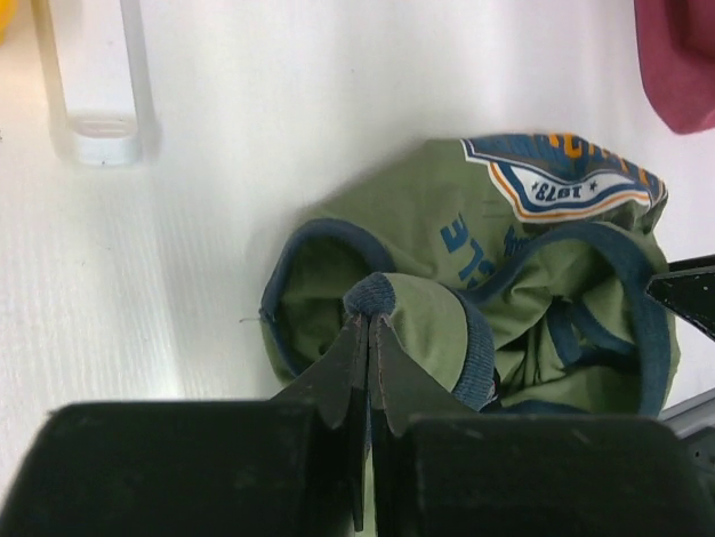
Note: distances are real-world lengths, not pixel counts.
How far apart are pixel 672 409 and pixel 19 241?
56.7 cm

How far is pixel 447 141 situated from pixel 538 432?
27.6 centimetres

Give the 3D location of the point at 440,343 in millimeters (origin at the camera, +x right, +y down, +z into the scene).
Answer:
(30, 27, 159)

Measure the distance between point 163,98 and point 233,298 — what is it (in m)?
0.113

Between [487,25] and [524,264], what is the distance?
18.2 centimetres

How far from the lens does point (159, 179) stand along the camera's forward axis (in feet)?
0.774

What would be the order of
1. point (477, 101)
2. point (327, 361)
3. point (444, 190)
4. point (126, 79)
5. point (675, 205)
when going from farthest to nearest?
1. point (675, 205)
2. point (477, 101)
3. point (444, 190)
4. point (126, 79)
5. point (327, 361)

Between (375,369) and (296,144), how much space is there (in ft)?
0.654

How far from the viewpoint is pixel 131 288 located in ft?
0.764

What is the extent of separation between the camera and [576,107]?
366mm

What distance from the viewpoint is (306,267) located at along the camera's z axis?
0.804 ft

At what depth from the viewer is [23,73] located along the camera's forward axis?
0.209m

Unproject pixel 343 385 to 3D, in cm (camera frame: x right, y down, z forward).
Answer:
(-0.3, 2.3, 8.7)

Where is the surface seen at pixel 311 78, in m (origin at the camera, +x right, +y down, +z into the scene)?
(-0.028, -0.115, 0.268)

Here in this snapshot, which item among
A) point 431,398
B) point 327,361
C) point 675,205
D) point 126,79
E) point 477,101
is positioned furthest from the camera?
point 675,205

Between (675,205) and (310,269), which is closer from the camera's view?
(310,269)

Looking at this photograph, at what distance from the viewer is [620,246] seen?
0.238 meters

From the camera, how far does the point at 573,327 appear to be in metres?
0.276

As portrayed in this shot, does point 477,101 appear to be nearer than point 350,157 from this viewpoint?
No

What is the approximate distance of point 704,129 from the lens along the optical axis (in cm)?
42.3

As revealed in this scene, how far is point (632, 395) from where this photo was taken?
0.924 feet

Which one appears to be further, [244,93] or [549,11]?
[549,11]

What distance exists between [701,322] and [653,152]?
26.9 cm
